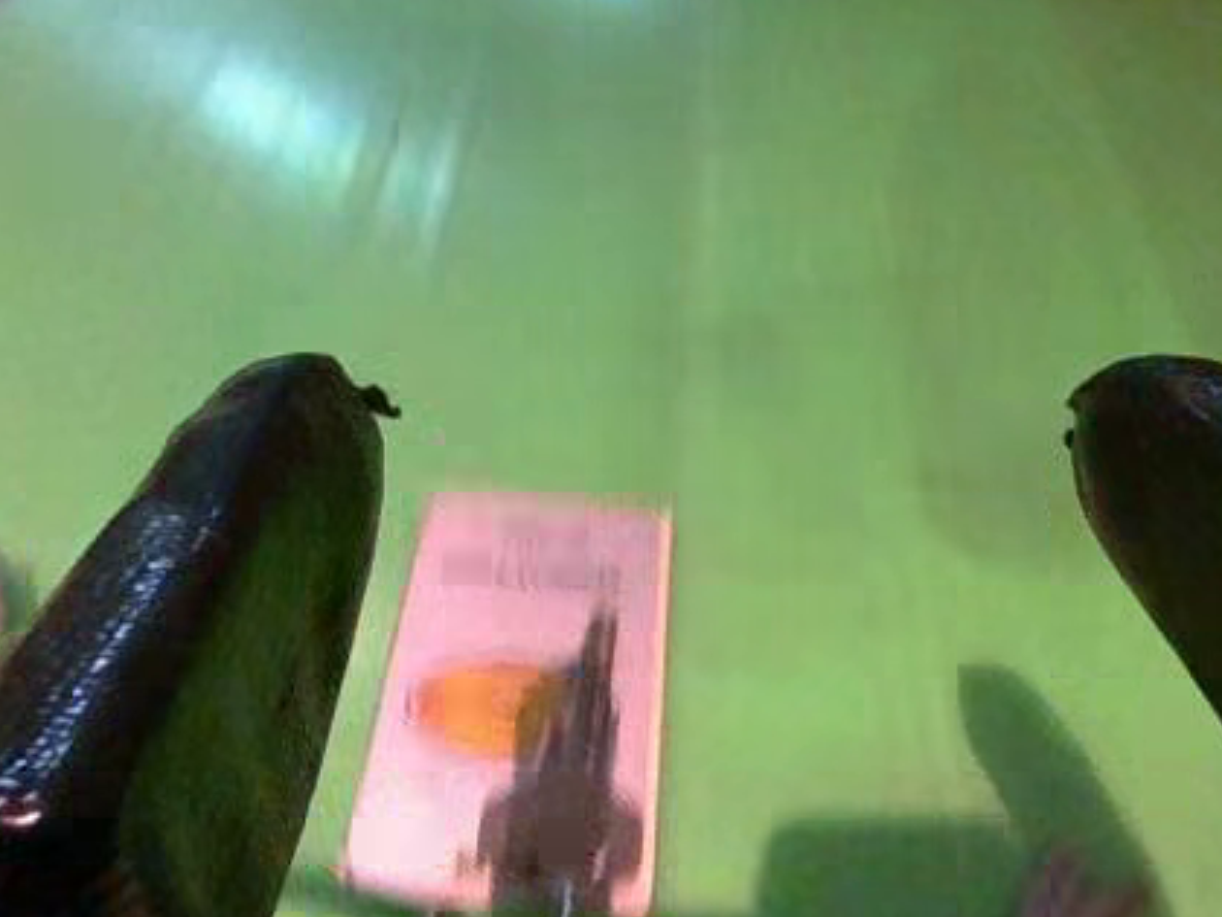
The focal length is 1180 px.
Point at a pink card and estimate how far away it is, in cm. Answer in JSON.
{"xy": [533, 615], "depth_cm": 20.0}
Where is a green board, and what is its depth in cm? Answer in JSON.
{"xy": [746, 208], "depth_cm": 29.2}
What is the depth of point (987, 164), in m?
0.309
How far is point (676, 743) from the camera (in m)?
0.185
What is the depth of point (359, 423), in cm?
9.9
